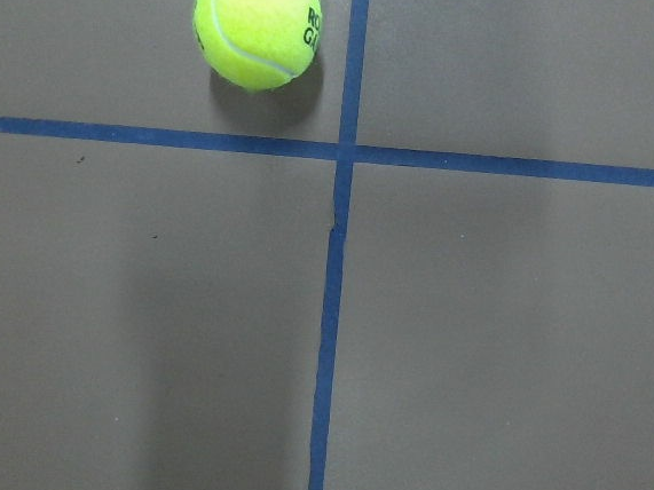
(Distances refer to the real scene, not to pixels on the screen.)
Estimate the distance that separates the spot at pixel x=126, y=444 and the spot at pixel x=210, y=485.
5.6 centimeters.
quick q: the spot at pixel x=466, y=439 under 43 centimeters from the cam?
Yes.
The spot at pixel x=627, y=95 is how far from the camera?
29.6 centimeters.
How far does the spot at pixel x=129, y=380 sit from the spot at pixel x=627, y=95?
33.5 centimeters.
Estimate the camera's range to the spot at pixel x=126, y=444.
32.2 centimeters.
Range to the spot at pixel x=129, y=380?
32.1 centimeters.
how far apart the spot at pixel x=466, y=439 and the spot at pixel x=45, y=453
25.4 centimeters.
I'd like the distance from the camera to the spot at pixel x=45, y=453.
32.6 centimeters.
